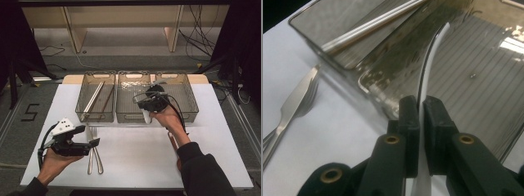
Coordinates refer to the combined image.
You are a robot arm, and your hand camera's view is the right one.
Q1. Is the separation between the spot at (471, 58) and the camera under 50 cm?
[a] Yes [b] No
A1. a

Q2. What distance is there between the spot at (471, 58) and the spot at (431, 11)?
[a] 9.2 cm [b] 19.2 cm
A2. a

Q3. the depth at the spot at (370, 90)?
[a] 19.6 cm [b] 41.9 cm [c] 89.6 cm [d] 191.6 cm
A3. a

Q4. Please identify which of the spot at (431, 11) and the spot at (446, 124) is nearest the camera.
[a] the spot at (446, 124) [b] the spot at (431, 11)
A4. a

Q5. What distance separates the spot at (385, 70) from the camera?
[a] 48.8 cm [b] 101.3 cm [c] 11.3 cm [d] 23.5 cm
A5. d

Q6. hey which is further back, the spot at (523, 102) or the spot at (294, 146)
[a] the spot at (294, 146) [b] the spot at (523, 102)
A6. a

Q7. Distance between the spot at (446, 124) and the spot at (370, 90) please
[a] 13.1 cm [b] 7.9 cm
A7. a

